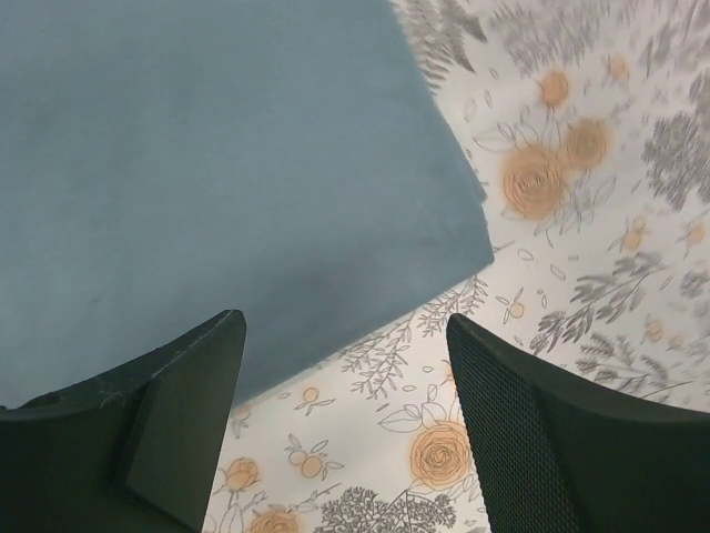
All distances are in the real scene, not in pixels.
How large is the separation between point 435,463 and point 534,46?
25.3 cm

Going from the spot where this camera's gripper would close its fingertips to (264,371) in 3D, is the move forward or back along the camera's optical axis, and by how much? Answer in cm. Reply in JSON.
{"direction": "forward", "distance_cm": 7.1}

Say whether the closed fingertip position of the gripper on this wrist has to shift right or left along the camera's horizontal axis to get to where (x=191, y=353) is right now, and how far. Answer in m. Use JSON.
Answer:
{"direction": "left", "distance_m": 0.036}

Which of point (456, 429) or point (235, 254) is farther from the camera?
point (456, 429)

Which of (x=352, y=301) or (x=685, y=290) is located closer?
(x=352, y=301)

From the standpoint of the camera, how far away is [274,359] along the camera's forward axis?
0.221 metres

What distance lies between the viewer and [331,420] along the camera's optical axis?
246mm

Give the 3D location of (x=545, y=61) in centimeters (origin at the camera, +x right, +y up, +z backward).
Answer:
(11.7, 12.3, -25.4)

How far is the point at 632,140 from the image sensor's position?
267mm

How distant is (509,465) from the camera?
3.58 inches

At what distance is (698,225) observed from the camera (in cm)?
28.0

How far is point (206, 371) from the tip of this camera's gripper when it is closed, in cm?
5.1

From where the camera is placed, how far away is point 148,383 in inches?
3.33

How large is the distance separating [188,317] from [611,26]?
0.296m

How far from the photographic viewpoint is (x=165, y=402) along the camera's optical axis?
89 mm

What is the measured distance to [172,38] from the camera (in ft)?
0.669

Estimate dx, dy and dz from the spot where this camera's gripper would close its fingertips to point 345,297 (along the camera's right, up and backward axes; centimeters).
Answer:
(0.1, 0.4, -7.8)

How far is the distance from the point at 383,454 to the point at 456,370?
14.0cm

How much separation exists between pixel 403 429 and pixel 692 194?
0.238 m

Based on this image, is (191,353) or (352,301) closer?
(191,353)

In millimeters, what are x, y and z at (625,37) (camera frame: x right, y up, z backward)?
(170, 142, -261)

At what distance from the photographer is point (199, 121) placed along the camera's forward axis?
210mm

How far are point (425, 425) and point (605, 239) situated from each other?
6.29 inches

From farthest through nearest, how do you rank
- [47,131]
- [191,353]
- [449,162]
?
1. [449,162]
2. [47,131]
3. [191,353]

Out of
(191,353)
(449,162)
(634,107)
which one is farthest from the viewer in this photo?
(634,107)

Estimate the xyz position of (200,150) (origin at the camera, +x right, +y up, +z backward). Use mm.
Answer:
(-71, 59, -212)

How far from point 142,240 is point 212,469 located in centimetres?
13.2
